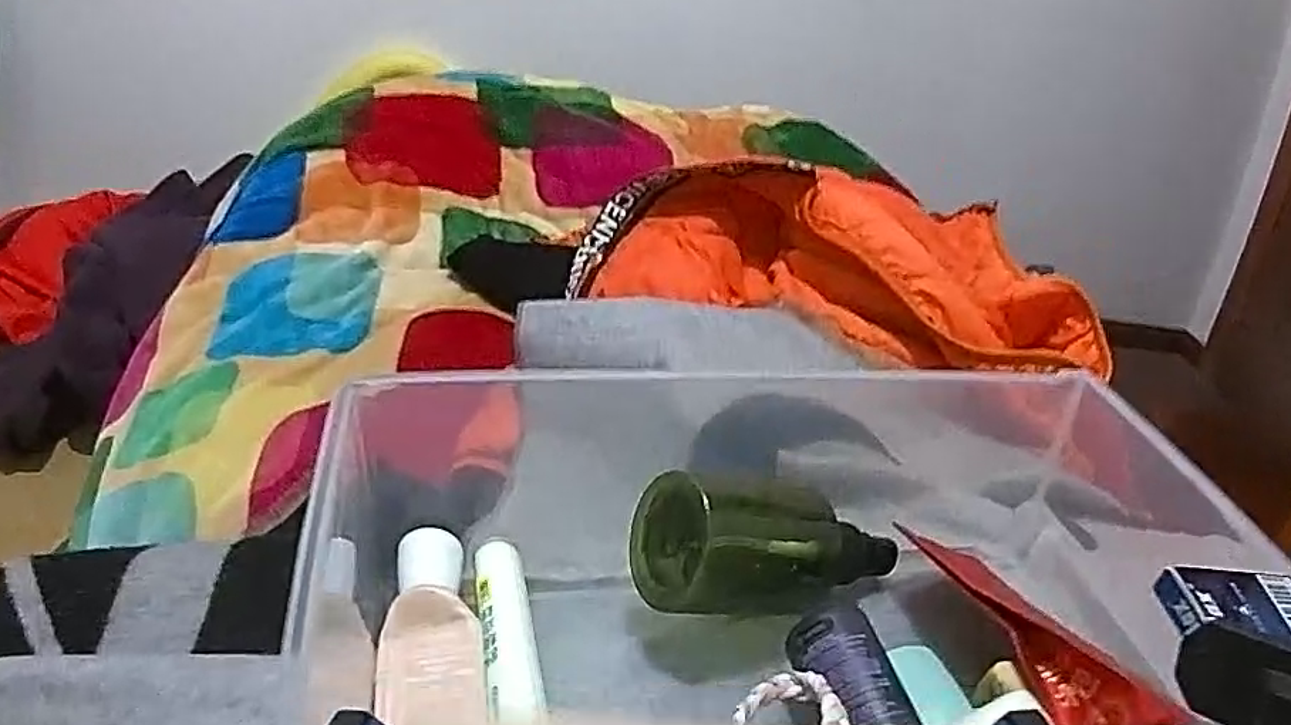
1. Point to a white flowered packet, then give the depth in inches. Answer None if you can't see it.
None
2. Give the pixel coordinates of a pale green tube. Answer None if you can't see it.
(515, 634)
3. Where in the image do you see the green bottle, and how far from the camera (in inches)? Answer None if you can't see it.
(750, 542), 10 in
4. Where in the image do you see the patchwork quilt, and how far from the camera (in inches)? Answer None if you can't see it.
(408, 215), 28 in
